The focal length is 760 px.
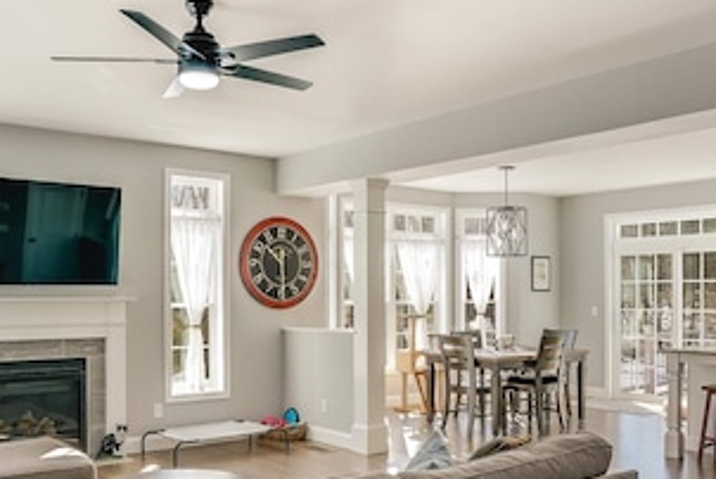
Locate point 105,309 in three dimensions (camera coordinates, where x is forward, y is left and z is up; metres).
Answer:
(6.22, 2.06, -0.58)

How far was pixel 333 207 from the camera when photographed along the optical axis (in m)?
8.18

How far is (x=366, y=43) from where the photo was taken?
4.06 m

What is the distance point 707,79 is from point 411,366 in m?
5.60

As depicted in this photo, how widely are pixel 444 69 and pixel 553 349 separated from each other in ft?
11.6

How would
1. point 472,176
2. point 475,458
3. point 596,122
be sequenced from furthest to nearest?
point 472,176, point 596,122, point 475,458

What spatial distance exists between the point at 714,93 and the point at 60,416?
17.0 feet

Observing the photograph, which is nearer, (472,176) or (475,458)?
(475,458)

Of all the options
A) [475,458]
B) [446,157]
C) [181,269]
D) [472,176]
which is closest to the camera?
[475,458]

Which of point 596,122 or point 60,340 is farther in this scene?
point 60,340

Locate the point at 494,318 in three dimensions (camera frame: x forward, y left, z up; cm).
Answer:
(982, -177, -104)

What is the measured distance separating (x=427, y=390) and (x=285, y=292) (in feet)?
6.53

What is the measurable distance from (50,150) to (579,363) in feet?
17.9

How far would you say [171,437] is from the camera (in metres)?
6.09

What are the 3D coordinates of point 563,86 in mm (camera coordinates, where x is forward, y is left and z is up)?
(4775, -1280, 945)

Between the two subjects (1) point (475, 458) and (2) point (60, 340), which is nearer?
(1) point (475, 458)

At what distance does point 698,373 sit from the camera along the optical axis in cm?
630

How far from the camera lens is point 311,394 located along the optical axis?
702 centimetres

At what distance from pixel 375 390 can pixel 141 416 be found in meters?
2.01

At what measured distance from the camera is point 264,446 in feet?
22.0

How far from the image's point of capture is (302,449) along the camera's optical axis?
21.6ft

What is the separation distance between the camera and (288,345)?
732cm

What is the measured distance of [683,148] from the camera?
264 inches
